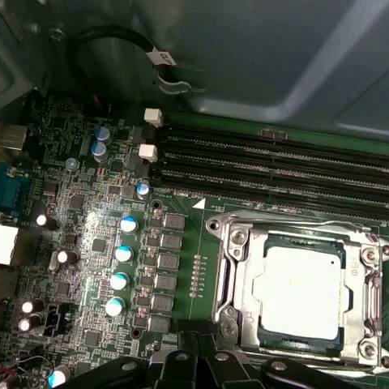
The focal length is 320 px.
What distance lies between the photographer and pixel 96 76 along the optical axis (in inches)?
6.35

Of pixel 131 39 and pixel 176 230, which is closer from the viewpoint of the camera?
pixel 131 39

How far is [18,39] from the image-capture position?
0.368 ft

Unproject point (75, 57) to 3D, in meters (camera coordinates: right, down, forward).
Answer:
(-0.053, -0.061, 0.138)

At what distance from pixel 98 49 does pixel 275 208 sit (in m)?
0.12

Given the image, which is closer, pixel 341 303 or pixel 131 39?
pixel 131 39

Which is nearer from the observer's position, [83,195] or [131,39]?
[131,39]

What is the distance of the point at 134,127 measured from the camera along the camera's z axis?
18.2cm

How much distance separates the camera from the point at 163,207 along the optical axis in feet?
0.57

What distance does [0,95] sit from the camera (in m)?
0.12

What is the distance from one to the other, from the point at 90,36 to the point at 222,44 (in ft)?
0.18

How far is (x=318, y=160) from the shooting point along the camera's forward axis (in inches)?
7.27

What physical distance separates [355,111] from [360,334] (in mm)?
112

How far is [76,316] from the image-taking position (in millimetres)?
157

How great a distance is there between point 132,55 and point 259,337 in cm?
14.8

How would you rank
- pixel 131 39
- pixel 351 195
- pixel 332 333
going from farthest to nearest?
pixel 351 195
pixel 332 333
pixel 131 39

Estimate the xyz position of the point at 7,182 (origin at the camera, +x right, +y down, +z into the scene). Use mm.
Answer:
(-98, -6, 160)

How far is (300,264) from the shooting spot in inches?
6.50

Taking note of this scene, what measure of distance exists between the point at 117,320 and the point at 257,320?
70 mm

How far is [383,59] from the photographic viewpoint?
5.18 inches

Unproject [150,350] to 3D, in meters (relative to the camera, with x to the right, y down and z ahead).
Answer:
(-0.022, 0.078, 0.156)

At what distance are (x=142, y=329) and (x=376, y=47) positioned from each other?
0.16 m

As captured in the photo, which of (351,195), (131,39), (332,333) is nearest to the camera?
(131,39)
